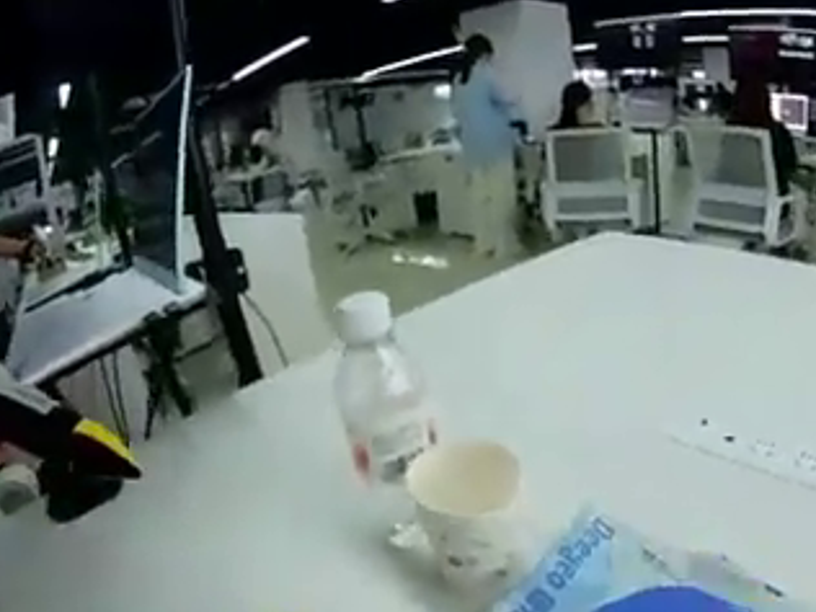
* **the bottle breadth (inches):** 2.0
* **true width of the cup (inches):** 2.2
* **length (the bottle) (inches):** 4.5
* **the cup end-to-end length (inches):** 3.6
